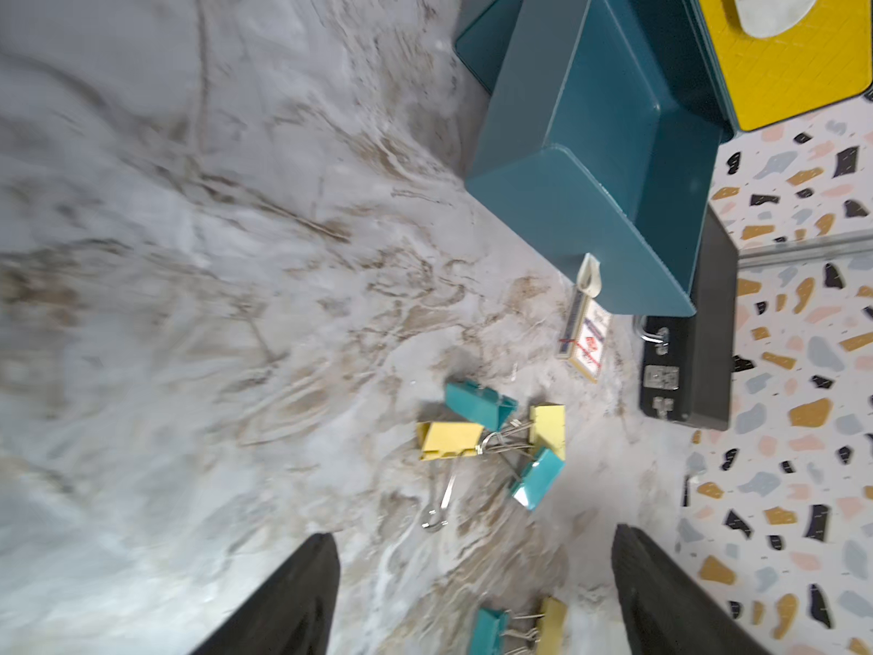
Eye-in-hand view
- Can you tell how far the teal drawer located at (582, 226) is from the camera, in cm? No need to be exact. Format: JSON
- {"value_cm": 21}
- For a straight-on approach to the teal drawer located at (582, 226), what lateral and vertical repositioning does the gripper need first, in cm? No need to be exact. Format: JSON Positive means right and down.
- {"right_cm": 6, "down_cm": -5}
